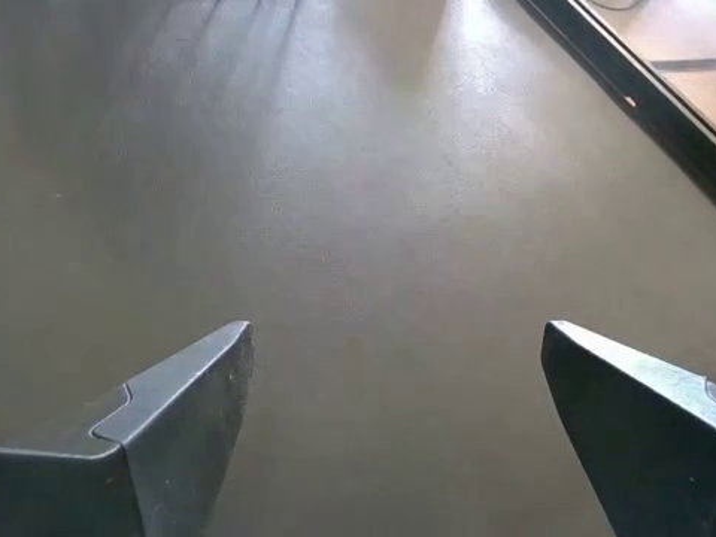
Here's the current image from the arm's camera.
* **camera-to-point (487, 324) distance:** 204 mm
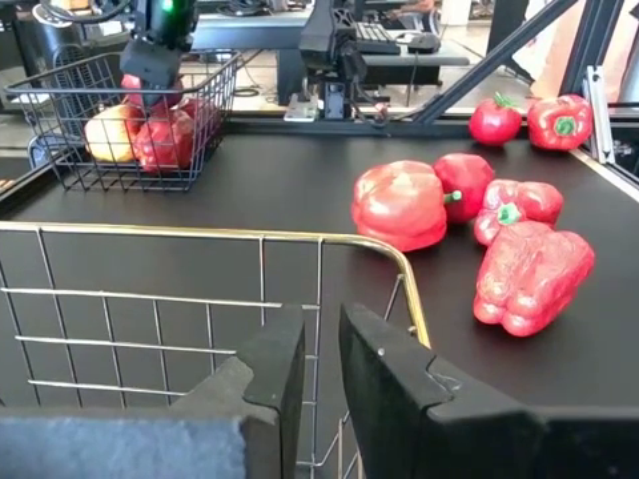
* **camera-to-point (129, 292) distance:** 338 mm
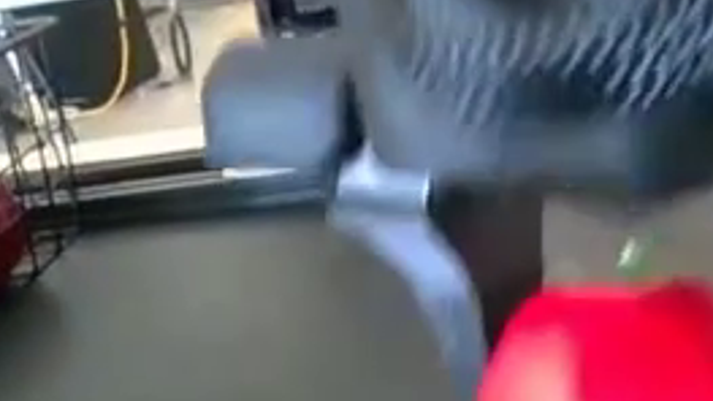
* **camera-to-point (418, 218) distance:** 169 mm
